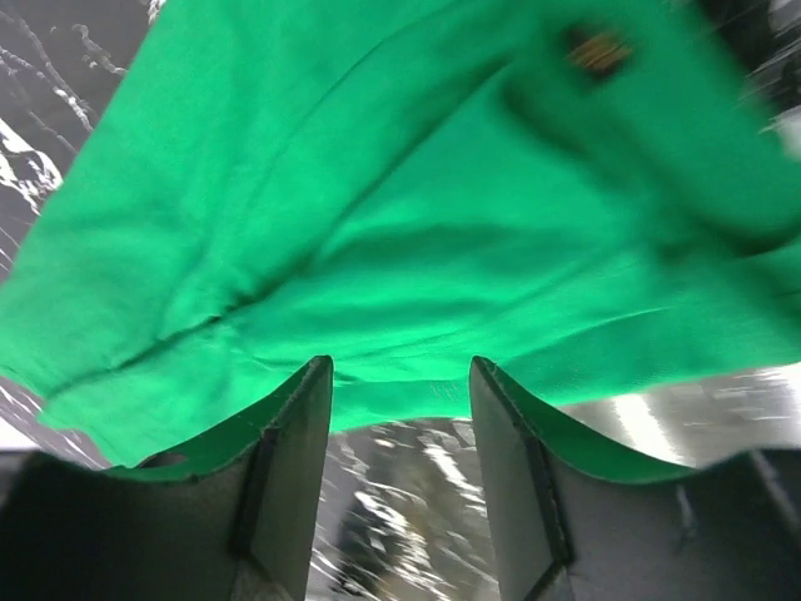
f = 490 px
Prompt: What's the sideways correction so the jaws line up with the green cloth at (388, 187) (mm)?
Response: 4 millimetres to the left

Prompt: From the camera, how far is the green cloth (mm)?
Response: 180 millimetres

